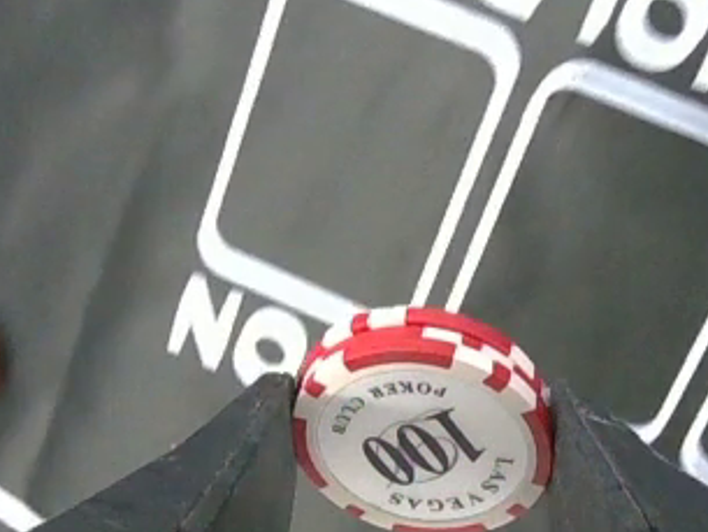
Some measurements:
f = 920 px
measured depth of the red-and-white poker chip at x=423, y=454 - 5 in
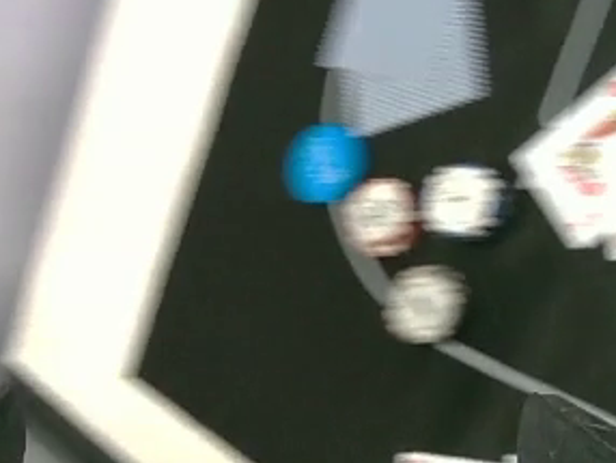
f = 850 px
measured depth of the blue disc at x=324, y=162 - 21 in
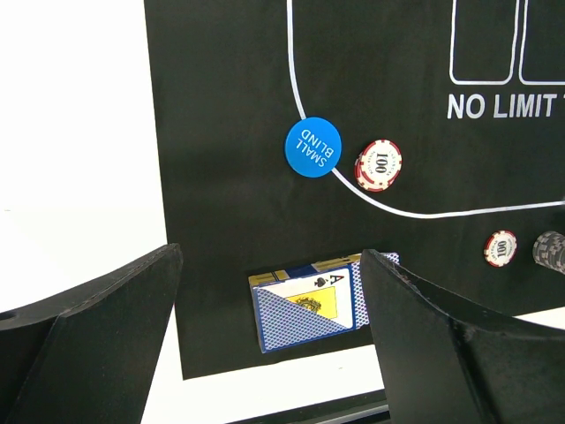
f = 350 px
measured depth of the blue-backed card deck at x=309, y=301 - 12 in
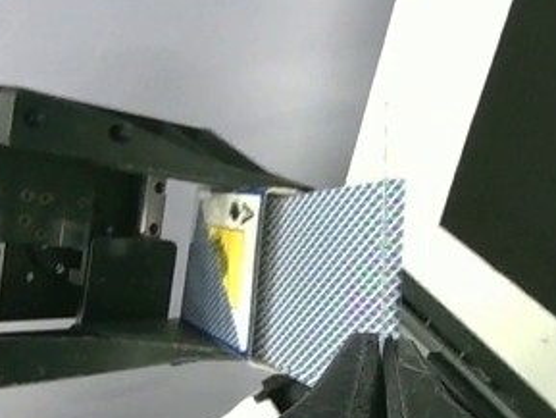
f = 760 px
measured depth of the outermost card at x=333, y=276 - 9 in
